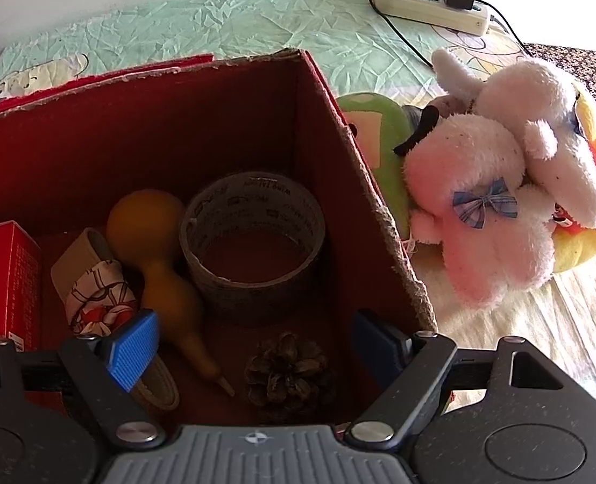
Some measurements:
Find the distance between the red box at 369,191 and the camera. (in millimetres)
143
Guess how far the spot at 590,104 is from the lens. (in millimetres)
227
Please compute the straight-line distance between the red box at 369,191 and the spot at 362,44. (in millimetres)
329
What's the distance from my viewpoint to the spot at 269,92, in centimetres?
20.5
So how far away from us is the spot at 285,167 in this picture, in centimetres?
25.5
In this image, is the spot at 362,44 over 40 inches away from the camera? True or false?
false
